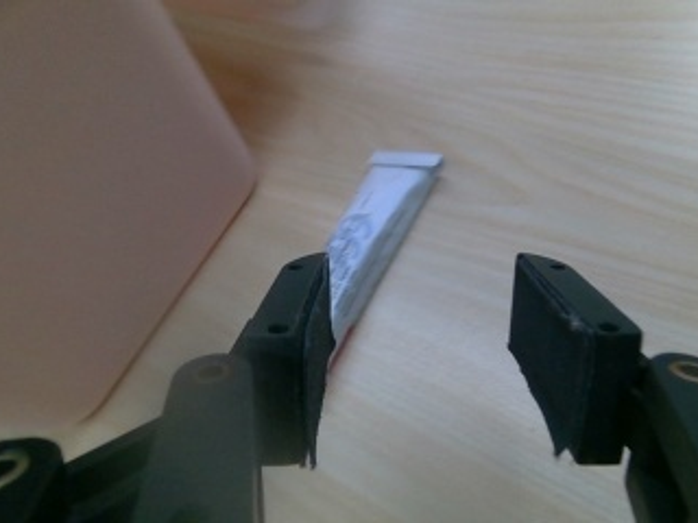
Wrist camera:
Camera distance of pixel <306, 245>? Its depth is about 21.3 centimeters.
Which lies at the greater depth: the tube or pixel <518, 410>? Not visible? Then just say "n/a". The tube is farther.
